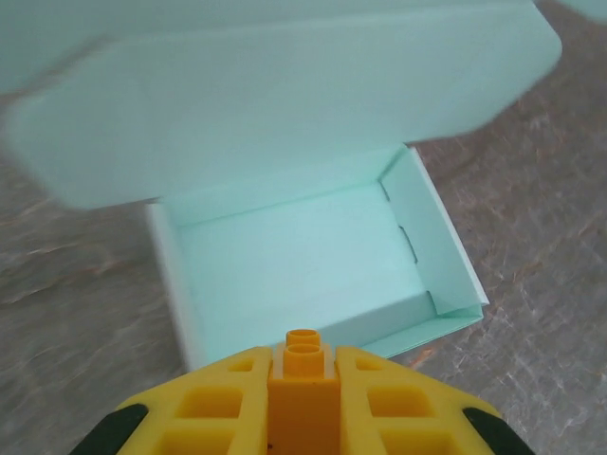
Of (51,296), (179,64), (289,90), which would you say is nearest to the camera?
(179,64)

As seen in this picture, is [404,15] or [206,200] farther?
[206,200]

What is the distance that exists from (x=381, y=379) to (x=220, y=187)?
141 mm

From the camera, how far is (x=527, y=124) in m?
0.312

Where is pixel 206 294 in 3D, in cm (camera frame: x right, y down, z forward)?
(-5.2, 3.7, 21.1)

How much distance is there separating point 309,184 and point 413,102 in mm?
79

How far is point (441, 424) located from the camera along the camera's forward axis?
58 mm

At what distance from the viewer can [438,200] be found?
0.710ft

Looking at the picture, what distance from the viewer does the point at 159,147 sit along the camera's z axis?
139mm

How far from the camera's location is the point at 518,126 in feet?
1.013

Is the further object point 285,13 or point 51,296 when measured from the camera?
point 51,296

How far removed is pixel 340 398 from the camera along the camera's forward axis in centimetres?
6.8

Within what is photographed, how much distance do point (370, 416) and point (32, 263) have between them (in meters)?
0.208

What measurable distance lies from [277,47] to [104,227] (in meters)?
0.155

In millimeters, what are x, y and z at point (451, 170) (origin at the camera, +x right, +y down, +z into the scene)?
(115, -44, 278)

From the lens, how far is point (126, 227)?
0.216 metres

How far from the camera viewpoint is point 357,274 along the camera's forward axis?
0.763ft
